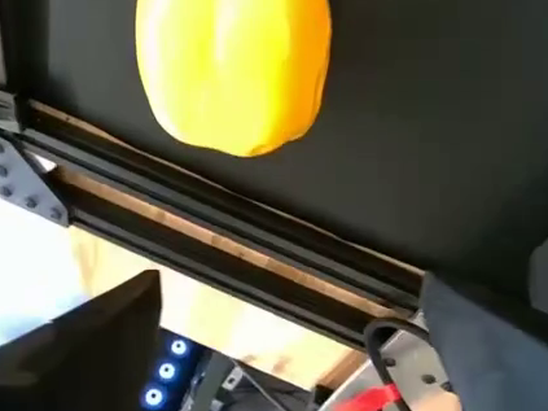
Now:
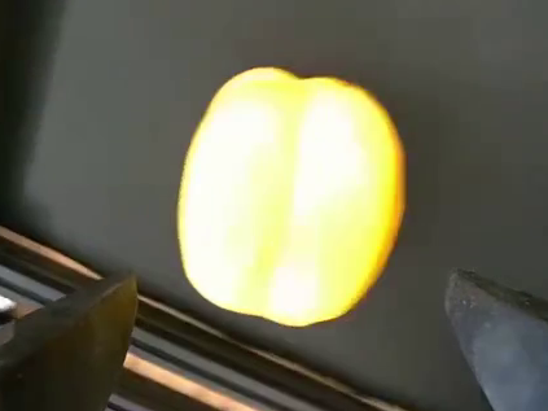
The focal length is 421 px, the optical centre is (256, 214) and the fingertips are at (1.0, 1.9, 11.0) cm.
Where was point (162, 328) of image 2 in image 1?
[166, 180]
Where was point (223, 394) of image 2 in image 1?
[235, 240]
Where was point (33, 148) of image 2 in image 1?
[46, 24]
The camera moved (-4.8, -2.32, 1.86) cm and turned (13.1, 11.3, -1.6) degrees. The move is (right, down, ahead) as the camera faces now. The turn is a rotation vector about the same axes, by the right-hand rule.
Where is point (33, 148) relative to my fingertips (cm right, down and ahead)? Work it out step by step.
In image 1: (46, 24)
Lens distortion: small
With the camera's turn undone = (46, 24) rotated by (-13.1, -11.3, 1.6) degrees = (-43, 108)
Shift in x = -43 − 33 = -76 px
Pixels from centre = -43 − 256 = -299 px
Depth = (focal length × move right − pixels from centre × move ahead) ÷ shift = (421 × (-4.8) − (-299) × 1.86) ÷ (-76) = (-2020.8 − (-556.14)) ÷ (-76) = -1464.66 ÷ (-76) = 19.3 cm
Right of the camera = (x − centre x) × depth ÷ focal length = (33 − 256) × 19.3 ÷ 421 = -10.2 cm
Down from the camera = (y − centre y) × depth ÷ focal length = (148 − 214) × 19.3 ÷ 421 = -3.0 cm
Offset = (right, down, depth) − fingertips = (-10.2, -3.0, 19.3) − (1.0, 1.9, 11.0) = (-11.2, -4.9, 8.3) cm
Between the fingers? no
